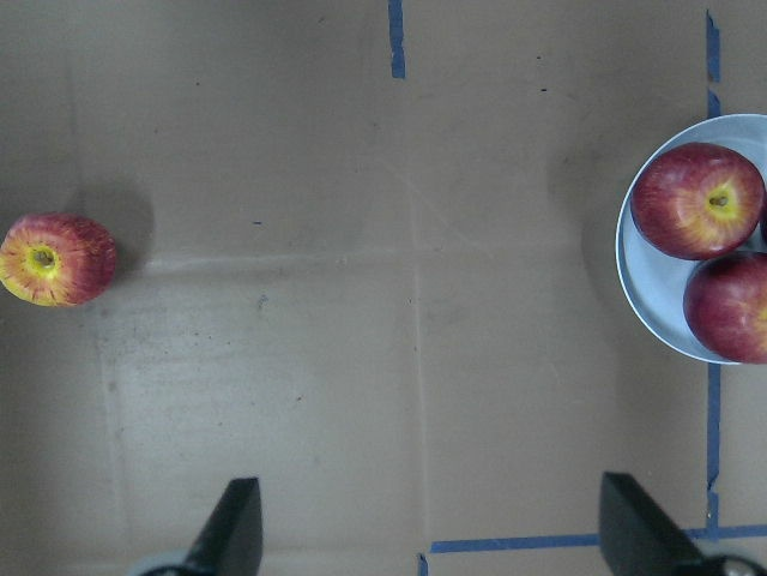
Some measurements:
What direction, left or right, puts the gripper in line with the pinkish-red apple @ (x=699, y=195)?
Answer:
Right.
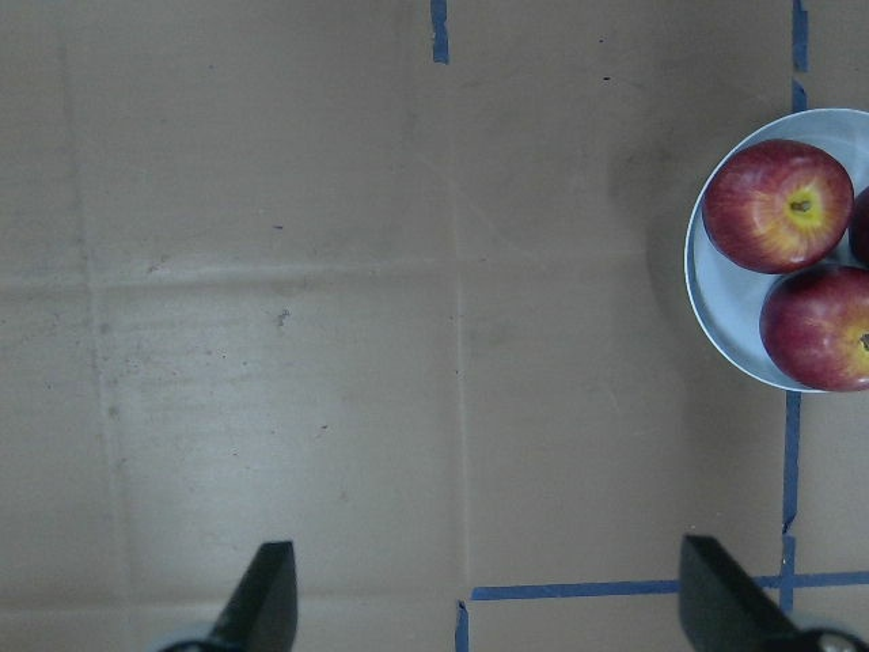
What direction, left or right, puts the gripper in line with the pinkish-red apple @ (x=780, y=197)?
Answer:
Right.
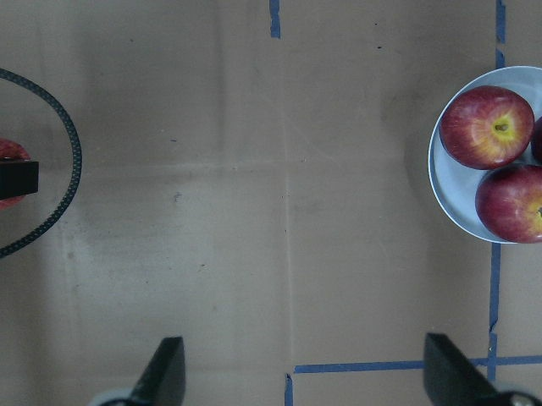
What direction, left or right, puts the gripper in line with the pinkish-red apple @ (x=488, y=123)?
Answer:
Right.
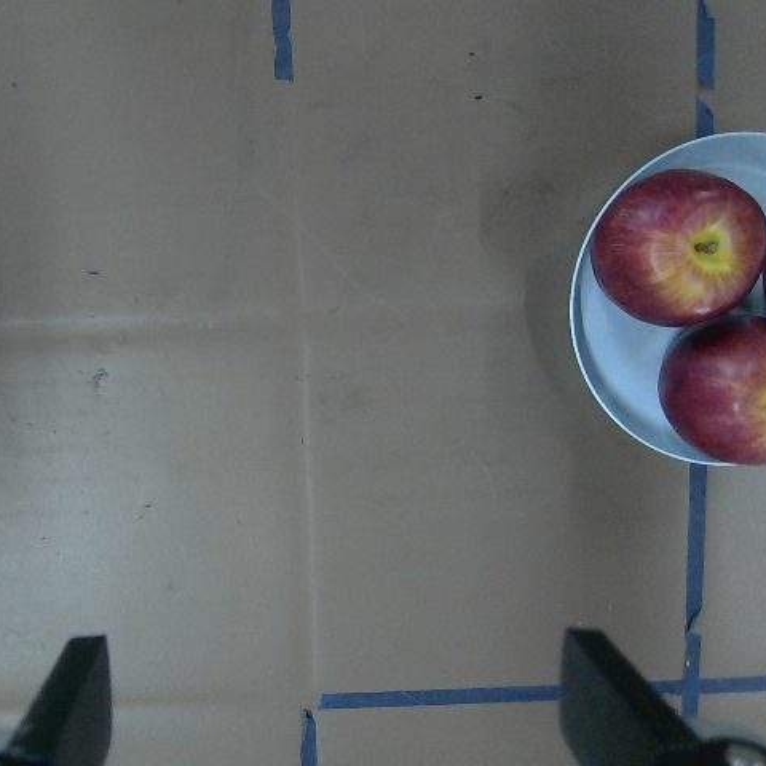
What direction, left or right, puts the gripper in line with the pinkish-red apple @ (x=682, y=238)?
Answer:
Right.
